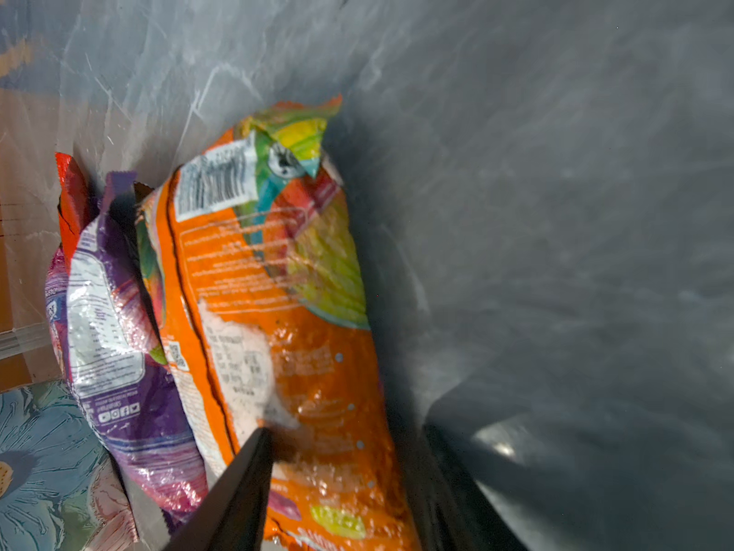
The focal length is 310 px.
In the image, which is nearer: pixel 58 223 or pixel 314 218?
pixel 314 218

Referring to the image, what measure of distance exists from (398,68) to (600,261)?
2.47 inches

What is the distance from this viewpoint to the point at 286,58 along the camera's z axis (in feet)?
0.321

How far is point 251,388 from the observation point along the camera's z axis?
85mm

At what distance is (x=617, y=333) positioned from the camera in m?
0.068

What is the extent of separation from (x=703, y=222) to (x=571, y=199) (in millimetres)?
19

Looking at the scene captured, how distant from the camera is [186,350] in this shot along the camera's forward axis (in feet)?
0.309

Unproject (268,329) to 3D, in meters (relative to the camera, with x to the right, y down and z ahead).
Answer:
(-0.026, 0.013, 0.079)

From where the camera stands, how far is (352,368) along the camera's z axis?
8.1cm

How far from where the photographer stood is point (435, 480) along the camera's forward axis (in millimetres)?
81

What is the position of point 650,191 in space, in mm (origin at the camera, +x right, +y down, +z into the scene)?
(52, -15, 60)

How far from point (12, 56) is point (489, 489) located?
19.45 inches

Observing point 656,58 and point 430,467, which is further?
point 430,467

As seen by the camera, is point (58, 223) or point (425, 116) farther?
point (58, 223)

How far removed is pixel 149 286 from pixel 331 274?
6.8 cm

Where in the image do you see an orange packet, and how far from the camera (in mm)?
(276, 296), 76 mm

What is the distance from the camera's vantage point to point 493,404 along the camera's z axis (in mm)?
85

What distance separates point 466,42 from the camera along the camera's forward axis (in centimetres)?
7.0
